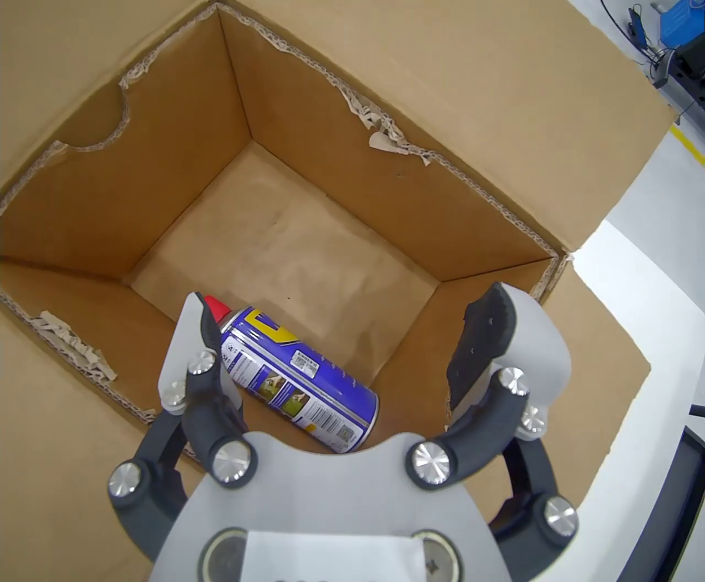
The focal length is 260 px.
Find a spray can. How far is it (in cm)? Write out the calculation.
Pixel: (265, 358)
Opposite edges: (263, 399), (303, 343)
Size in the image = √((303 − 263)² + (399 − 343)²) = 69 px
Actual size ≈ 5.9 cm
Depth = focal length × actual size / size in the image = 260 × 5.9 / 69 = 22.2 cm
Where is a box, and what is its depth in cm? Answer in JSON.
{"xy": [346, 170], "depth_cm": 25.0}
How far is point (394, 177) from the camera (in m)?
0.216
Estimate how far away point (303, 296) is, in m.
0.302
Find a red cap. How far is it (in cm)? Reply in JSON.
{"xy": [221, 310], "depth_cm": 25.4}
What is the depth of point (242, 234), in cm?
30.2
